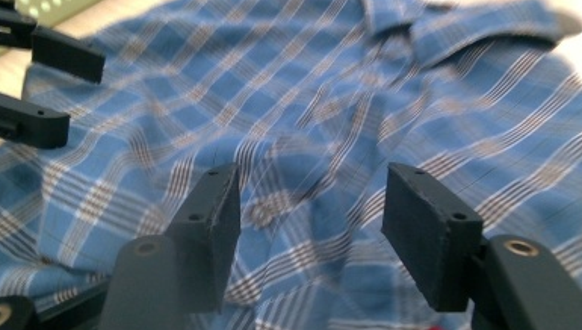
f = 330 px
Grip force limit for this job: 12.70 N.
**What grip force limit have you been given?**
The grip force limit is 12.70 N.

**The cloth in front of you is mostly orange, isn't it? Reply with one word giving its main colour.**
Blue

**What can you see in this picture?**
A rumpled blue plaid cloth with pale stripes lies spread out beneath black gripper jaws, with other black gripper-like parts at the upper left.

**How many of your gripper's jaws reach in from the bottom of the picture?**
Two jaws reach in from the bottom.

**distance from camera to the spot at pixel x=554, y=29? Answer in centimetres.**
Roughly 23 centimetres.

